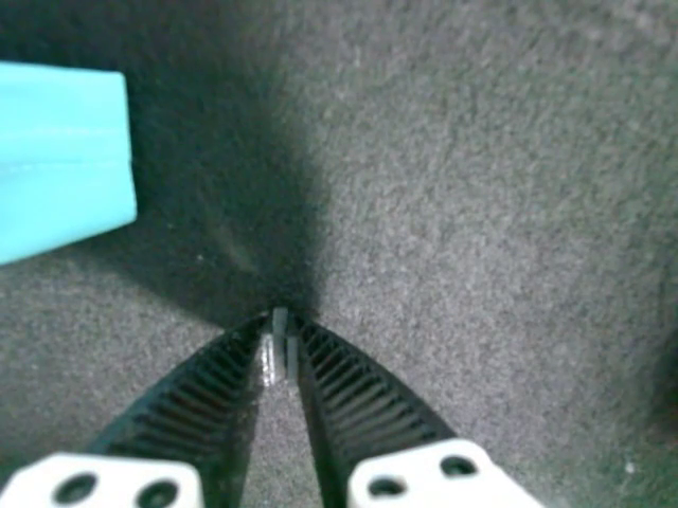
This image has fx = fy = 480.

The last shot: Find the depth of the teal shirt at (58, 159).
4.5 in
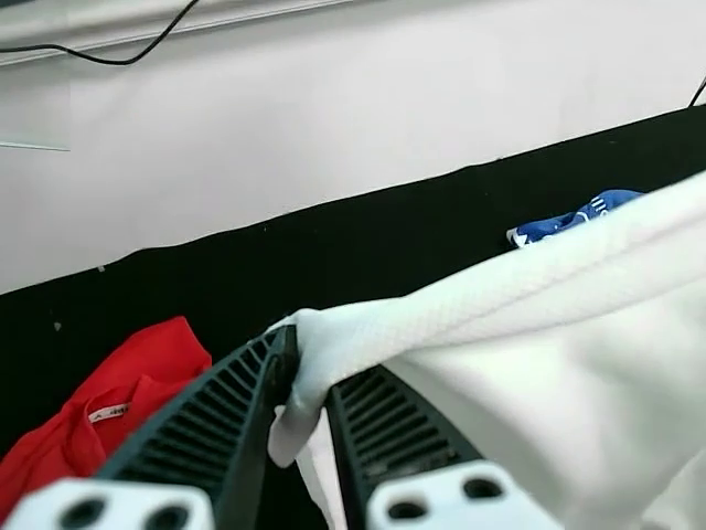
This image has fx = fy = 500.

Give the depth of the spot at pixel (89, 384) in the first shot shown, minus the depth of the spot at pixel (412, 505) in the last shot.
3.1 in
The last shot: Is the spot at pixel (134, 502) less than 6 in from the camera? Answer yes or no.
yes
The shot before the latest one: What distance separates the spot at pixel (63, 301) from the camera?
5.7 in
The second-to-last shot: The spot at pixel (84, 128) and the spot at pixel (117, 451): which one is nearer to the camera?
the spot at pixel (117, 451)
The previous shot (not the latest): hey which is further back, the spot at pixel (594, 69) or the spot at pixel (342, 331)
the spot at pixel (342, 331)
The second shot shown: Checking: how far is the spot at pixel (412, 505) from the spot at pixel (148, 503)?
1.5 in
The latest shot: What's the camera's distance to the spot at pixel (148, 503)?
2.8 in
